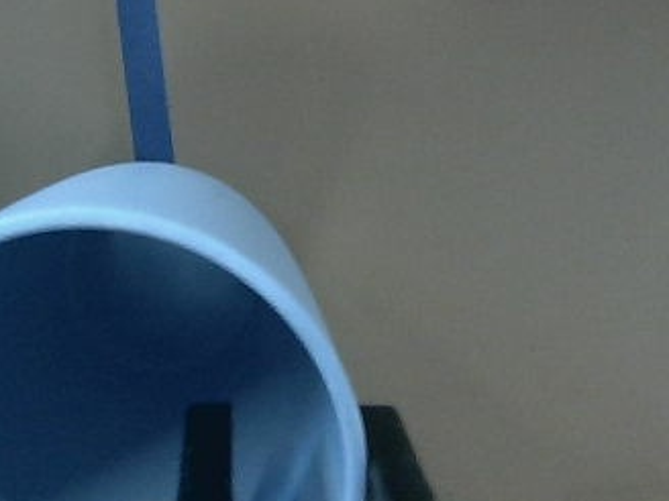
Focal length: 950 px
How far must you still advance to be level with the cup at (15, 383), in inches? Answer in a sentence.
Along where the gripper points, the separation between its tips and the cup at (15, 383) is 1.4 in.

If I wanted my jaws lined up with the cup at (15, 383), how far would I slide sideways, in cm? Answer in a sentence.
In the left-right direction, the cup at (15, 383) is displaced from the claw by 5.5 cm left.

